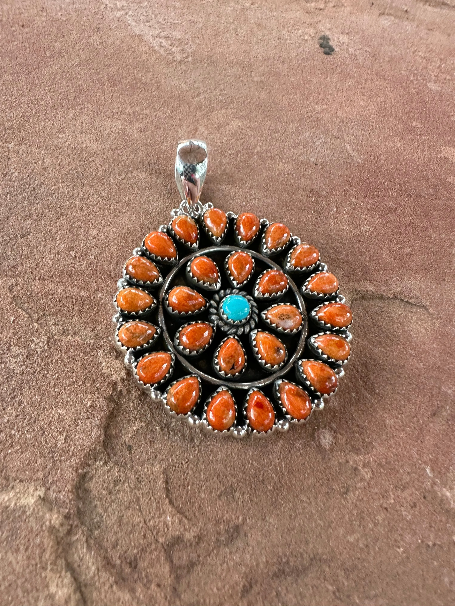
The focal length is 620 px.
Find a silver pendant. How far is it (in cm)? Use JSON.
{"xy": [229, 315], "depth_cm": 11.4}
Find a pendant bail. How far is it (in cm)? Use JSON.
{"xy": [190, 172], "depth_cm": 12.6}
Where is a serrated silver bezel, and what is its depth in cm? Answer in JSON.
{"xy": [191, 412], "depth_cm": 10.9}
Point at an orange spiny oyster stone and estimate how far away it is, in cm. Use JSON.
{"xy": [259, 411], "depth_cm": 10.9}
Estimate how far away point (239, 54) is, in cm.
15.4
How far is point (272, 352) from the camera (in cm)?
11.4
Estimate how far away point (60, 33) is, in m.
0.148
